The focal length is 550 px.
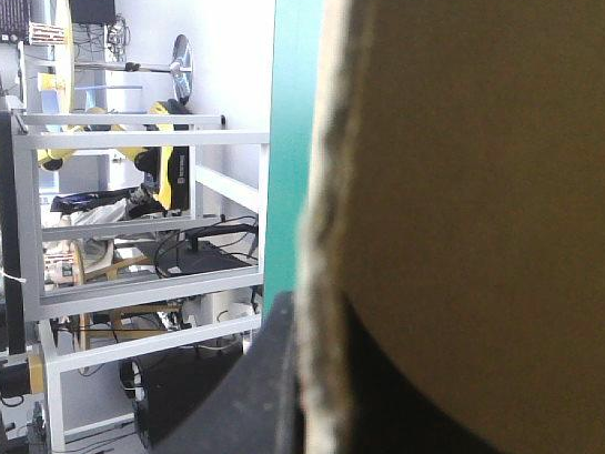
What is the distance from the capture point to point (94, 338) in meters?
2.77

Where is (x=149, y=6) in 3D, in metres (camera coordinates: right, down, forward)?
(-1.115, -1.611, 3.921)

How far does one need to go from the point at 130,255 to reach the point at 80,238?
1.167 ft

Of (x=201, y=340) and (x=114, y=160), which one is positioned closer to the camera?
(x=201, y=340)

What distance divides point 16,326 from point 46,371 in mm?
216

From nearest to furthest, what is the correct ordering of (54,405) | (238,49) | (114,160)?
(54,405)
(238,49)
(114,160)

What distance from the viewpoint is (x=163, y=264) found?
2325 millimetres

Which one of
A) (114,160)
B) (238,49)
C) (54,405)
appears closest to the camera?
(54,405)

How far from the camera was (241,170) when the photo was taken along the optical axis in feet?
9.04

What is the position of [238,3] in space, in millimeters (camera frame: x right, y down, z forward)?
(-310, -1077, 2586)

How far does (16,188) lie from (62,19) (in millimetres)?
1600

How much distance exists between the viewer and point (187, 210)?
3.28 metres

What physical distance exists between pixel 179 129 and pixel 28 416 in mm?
1562

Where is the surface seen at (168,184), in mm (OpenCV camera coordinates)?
(-817, -258, 3337)

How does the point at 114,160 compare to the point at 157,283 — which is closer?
the point at 157,283

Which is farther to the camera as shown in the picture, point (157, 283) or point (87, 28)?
point (87, 28)

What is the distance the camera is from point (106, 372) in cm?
294.7

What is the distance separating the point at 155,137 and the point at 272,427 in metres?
1.85

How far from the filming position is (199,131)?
1986mm

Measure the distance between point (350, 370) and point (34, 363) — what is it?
83.54 inches

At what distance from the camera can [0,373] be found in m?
1.95

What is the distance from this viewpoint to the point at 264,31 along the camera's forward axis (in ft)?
7.78

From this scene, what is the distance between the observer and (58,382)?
6.297ft
